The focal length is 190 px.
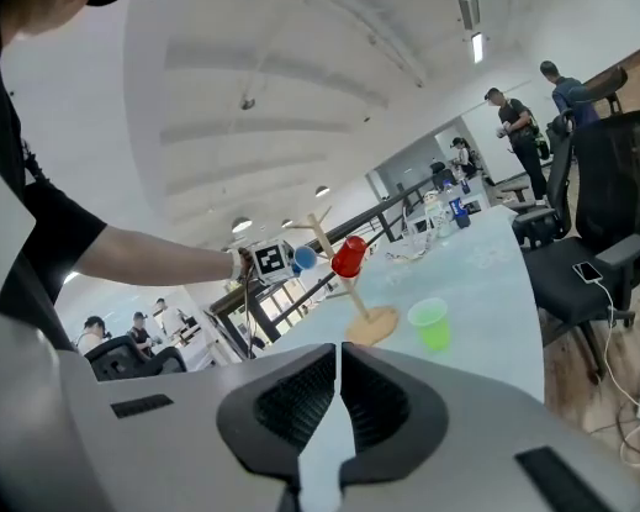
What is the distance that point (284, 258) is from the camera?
1.291 ft

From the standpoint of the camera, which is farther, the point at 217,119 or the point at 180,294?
the point at 180,294

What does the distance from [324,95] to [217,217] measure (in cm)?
440.3

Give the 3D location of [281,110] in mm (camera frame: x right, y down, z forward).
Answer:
(-867, -3041, 3310)

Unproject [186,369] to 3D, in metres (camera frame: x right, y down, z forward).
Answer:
(-0.531, 0.443, 0.597)

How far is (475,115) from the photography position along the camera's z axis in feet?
9.791

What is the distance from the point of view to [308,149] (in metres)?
5.353

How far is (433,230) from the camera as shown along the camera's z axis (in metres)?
0.765

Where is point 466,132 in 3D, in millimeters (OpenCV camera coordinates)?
(3776, -3265, 3452)

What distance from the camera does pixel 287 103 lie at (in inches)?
125.17

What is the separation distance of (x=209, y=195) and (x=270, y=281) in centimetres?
502.5

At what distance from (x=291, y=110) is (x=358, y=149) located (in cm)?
293.1

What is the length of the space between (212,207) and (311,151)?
11.283 feet

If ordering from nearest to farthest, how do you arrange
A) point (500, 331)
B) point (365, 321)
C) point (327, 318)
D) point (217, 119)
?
point (500, 331) < point (365, 321) < point (327, 318) < point (217, 119)

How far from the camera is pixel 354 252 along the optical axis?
383 mm

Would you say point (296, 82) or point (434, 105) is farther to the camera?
point (434, 105)

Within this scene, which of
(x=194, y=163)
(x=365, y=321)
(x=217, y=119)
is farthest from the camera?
(x=194, y=163)

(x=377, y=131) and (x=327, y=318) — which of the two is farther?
(x=377, y=131)

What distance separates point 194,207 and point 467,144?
21.500 feet

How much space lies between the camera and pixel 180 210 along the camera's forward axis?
4.037m

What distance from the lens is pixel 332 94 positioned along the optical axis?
134.36 inches

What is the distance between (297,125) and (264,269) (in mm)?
4886

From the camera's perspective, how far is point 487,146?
10.342 ft
